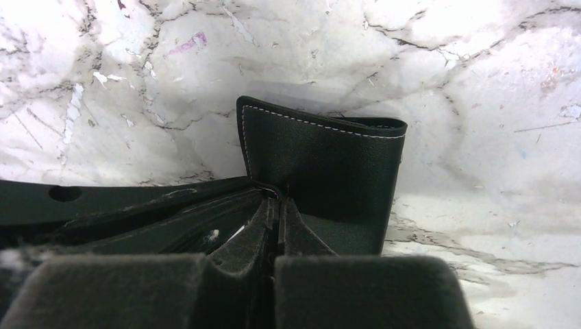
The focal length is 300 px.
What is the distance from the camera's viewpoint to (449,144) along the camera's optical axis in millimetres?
127

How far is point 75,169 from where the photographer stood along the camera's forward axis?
0.718ft

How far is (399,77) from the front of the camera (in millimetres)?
116

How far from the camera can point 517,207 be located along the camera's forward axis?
0.445 feet

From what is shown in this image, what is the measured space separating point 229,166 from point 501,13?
5.42 inches

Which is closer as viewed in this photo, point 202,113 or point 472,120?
point 472,120

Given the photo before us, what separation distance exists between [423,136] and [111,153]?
7.44 inches

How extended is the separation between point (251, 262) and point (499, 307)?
18.7 cm

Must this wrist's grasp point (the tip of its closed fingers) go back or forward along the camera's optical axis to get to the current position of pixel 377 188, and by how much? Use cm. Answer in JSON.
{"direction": "back", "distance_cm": 1.8}

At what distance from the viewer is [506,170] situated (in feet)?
0.415

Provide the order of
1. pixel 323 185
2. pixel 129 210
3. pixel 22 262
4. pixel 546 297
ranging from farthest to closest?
pixel 546 297, pixel 323 185, pixel 129 210, pixel 22 262

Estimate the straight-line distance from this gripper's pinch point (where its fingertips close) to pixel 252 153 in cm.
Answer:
2.9

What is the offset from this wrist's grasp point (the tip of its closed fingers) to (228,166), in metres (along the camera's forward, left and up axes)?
(0.023, 0.032, 0.019)

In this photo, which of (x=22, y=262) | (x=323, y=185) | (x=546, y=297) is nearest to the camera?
(x=22, y=262)

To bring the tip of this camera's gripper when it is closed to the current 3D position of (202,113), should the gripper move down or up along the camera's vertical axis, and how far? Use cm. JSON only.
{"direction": "up", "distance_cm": 4.6}

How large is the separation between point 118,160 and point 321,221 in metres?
0.142

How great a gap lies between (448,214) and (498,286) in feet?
0.210

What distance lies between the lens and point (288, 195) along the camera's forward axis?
5.99 inches

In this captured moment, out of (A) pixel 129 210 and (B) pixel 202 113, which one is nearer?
(A) pixel 129 210

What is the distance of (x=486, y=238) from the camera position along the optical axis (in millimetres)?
151

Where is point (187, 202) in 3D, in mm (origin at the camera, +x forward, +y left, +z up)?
(128, 45, -16)

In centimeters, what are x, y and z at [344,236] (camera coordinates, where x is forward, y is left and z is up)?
(15.0, -2.7, -3.6)

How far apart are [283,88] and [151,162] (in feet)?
0.352

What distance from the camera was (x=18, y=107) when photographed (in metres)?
0.193

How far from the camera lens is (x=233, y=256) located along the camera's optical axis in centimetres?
7.7

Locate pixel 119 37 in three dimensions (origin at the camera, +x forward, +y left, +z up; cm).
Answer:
(14.0, 8.2, 6.1)

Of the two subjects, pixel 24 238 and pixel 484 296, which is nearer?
pixel 24 238
